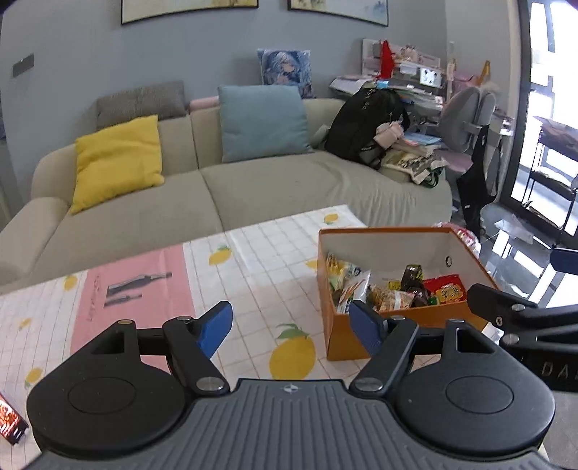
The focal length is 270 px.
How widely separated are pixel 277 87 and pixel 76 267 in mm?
1267

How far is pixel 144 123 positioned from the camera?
107.5 centimetres

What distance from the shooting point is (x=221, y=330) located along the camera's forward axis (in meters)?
0.121

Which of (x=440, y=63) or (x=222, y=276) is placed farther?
(x=440, y=63)

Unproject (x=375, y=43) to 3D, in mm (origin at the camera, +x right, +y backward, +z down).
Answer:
(607, -1472, -1413)

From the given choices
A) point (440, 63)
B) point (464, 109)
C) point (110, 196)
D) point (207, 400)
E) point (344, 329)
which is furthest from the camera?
point (440, 63)

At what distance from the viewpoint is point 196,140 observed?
126.8 centimetres

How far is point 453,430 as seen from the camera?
0.039 meters

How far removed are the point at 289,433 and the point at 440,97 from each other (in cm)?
205.9

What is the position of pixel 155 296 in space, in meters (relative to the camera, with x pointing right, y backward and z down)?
(-0.300, -0.536, 0.120)

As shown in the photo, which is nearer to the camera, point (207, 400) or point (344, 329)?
point (207, 400)

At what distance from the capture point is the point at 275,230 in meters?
0.754

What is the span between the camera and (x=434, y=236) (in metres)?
0.530

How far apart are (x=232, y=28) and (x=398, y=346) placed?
5.679ft

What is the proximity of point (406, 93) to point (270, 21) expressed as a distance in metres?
0.923

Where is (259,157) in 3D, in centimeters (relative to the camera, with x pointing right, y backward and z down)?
(-15.2, -127.6, -41.3)

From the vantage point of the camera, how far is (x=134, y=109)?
43.78 inches

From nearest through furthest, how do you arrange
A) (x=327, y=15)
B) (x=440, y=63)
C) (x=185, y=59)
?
(x=185, y=59), (x=327, y=15), (x=440, y=63)

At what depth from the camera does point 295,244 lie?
0.690m

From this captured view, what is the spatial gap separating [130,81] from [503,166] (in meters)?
2.749

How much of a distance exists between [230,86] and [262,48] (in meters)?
0.382

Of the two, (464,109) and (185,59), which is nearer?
(464,109)

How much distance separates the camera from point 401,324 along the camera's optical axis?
9.5 cm
